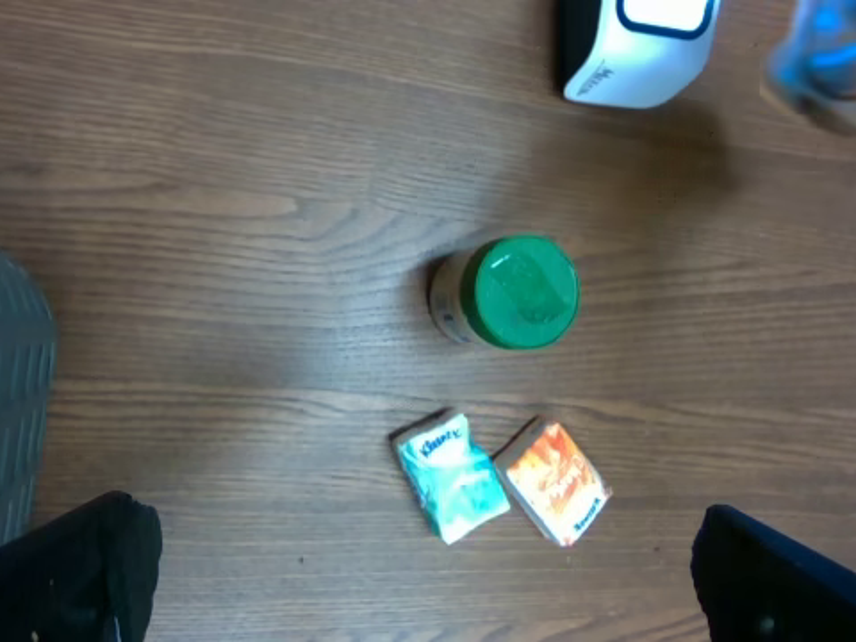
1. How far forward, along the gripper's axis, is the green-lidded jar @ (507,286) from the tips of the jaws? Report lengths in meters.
0.228 meters
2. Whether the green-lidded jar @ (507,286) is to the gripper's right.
yes
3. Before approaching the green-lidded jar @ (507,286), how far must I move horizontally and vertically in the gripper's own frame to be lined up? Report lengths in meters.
0.049 meters right, then 0.052 meters down
